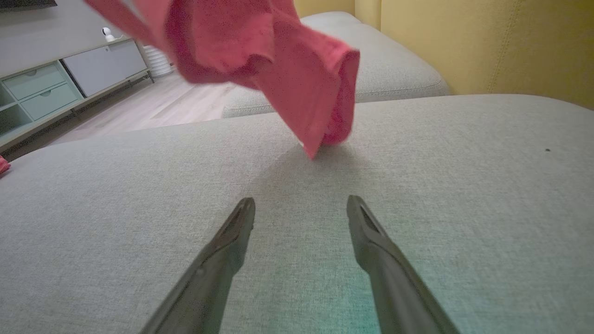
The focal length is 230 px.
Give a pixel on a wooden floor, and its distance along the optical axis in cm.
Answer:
[158,106], 185.5 cm

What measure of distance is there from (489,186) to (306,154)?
0.528ft

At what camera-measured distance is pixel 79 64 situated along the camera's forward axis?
1.79m

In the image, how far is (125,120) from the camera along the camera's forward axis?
67.55 inches

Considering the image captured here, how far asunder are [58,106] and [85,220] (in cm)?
225.2

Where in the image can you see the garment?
(287, 69)

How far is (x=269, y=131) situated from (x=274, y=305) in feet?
0.73

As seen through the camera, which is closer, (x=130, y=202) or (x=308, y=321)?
(x=308, y=321)

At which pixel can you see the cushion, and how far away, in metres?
(464, 185), 0.182 metres

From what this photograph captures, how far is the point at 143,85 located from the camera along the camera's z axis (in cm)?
259.3

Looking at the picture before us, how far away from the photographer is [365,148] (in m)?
0.24

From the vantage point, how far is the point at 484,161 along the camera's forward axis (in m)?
0.20

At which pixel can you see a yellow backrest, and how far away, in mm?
(487, 41), 422 mm

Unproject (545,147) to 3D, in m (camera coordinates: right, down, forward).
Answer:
(0.237, -0.037, 0.208)

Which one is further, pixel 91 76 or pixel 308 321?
pixel 91 76

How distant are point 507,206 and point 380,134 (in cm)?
13.5

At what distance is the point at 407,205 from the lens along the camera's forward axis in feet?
0.57

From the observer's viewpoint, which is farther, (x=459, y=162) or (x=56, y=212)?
(x=56, y=212)

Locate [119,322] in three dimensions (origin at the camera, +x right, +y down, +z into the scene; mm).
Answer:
(-114, 87, 141)

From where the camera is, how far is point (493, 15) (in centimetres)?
39.5

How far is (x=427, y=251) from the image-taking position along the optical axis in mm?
146
